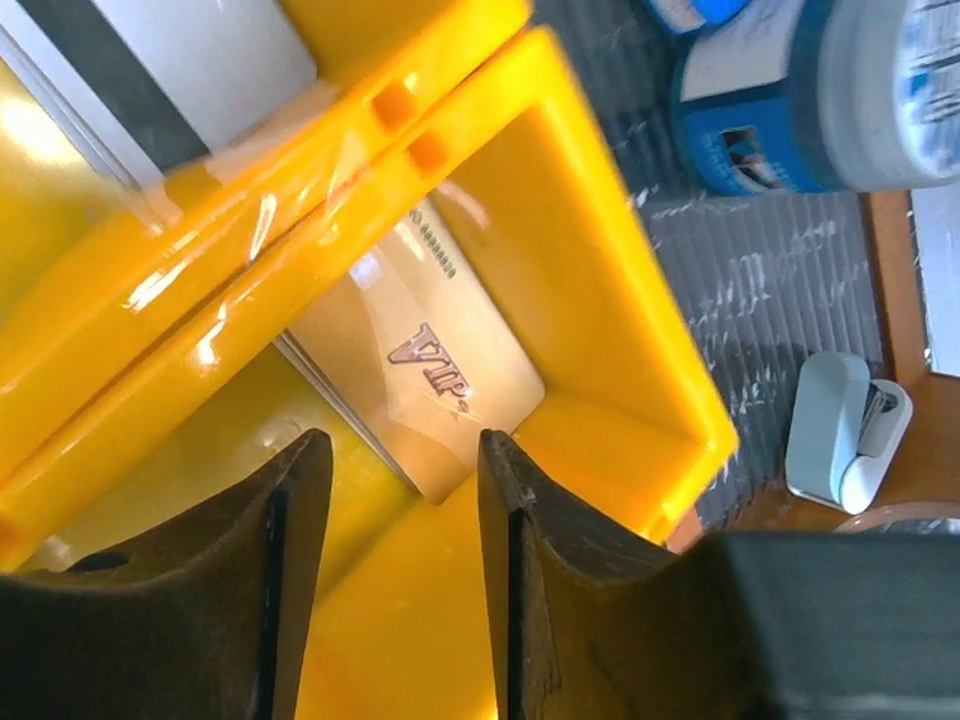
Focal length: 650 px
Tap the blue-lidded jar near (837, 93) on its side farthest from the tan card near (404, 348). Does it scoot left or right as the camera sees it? left
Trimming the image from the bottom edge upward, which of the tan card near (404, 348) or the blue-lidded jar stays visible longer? the blue-lidded jar
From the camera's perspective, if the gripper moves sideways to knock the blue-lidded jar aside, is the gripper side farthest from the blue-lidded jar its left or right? left
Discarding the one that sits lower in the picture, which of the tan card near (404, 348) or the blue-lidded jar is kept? the blue-lidded jar
